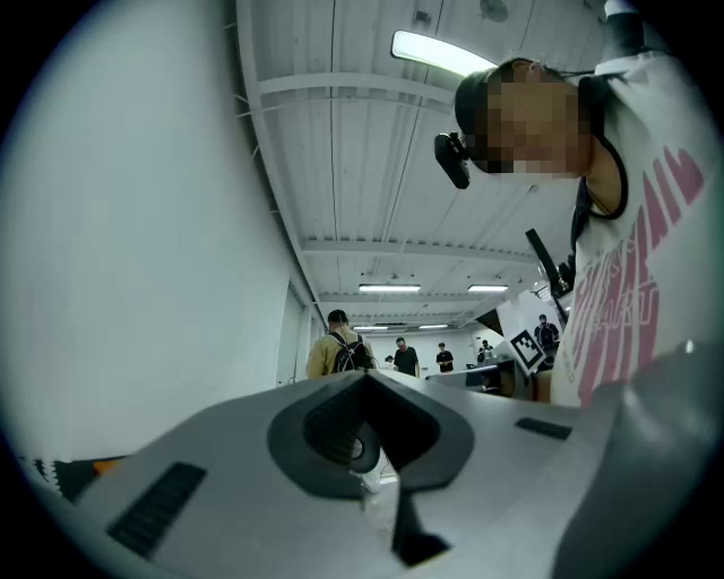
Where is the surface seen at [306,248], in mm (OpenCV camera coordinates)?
(-747, -517, 2185)

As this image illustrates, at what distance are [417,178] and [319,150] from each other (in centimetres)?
98.2

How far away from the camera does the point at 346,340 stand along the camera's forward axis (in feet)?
3.856

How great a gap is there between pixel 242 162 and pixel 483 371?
168.7cm

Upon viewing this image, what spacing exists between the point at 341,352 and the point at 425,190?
1.783m

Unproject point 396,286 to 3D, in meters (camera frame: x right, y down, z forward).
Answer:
(0.597, -0.001, 2.888)

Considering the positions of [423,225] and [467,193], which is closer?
[467,193]

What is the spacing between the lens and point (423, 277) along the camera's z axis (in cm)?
325.5

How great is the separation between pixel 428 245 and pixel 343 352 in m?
2.004

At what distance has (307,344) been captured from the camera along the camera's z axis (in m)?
3.258

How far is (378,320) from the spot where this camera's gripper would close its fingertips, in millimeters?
4425

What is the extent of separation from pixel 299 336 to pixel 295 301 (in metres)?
0.748

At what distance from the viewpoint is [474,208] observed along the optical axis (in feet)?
5.896

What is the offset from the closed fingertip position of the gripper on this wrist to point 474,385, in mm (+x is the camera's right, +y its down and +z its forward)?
(147, 83, 80)

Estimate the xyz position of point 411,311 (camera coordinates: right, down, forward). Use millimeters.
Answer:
(1313, 662, 4395)

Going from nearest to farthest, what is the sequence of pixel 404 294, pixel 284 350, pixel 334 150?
pixel 334 150
pixel 284 350
pixel 404 294

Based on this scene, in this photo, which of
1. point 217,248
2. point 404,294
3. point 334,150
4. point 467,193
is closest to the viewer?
point 217,248

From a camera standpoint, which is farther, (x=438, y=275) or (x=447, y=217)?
(x=438, y=275)

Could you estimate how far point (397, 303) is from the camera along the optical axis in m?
3.980

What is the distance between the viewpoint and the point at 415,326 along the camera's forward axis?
15.152 ft

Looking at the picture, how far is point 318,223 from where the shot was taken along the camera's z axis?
78.54 inches

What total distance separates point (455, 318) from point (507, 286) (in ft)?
5.624

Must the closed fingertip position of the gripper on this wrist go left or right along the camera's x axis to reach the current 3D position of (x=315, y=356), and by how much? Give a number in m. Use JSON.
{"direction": "left", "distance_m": 0.334}

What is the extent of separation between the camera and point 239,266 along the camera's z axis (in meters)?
1.105

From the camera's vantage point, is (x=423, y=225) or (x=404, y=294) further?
(x=404, y=294)

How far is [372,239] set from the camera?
2305mm

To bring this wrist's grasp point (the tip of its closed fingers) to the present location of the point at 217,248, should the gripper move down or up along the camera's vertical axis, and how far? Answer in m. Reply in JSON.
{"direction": "up", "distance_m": 0.294}
